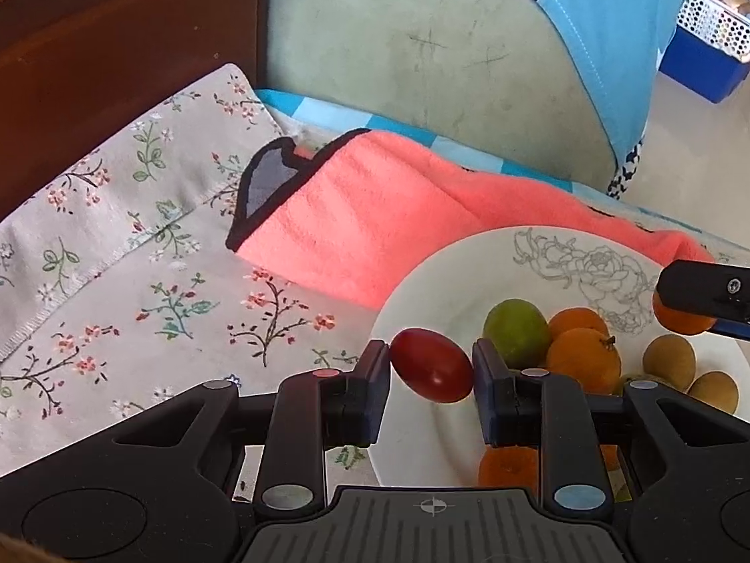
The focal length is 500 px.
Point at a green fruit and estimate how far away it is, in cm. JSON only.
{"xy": [515, 329], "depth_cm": 20.7}
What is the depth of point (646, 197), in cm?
101.0
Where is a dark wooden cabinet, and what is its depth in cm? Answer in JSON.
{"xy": [67, 23], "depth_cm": 19.7}
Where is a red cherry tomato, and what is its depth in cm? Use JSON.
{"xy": [432, 364], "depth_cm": 13.6}
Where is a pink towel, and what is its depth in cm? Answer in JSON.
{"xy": [382, 217], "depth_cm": 26.3}
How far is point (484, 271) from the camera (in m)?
0.25
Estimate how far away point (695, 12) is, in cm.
138.7
